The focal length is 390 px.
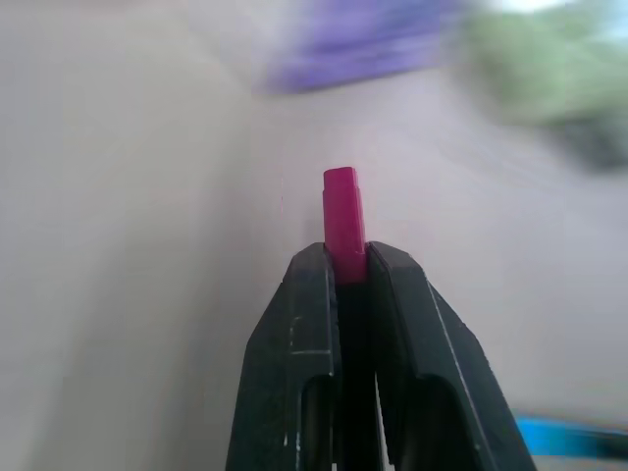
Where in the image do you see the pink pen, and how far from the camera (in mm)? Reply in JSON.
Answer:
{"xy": [342, 225], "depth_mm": 90}

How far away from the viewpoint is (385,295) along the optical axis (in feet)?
0.230

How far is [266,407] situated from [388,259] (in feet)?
0.123

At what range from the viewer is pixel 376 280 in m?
0.076

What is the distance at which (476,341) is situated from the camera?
0.209 ft

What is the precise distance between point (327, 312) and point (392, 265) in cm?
1.8

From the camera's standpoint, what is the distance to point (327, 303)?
0.219 ft

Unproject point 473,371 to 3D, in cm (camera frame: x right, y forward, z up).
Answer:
(2.4, 5.9, -2.0)

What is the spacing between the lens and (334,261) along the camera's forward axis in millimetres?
85

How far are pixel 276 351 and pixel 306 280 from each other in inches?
0.61

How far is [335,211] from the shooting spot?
0.303 ft

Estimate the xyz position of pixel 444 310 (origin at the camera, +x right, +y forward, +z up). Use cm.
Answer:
(2.3, 6.8, -1.3)

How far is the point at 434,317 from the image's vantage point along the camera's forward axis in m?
0.065

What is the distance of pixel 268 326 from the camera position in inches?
2.58

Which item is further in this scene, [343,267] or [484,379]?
[343,267]

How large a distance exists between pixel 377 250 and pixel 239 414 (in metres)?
0.044
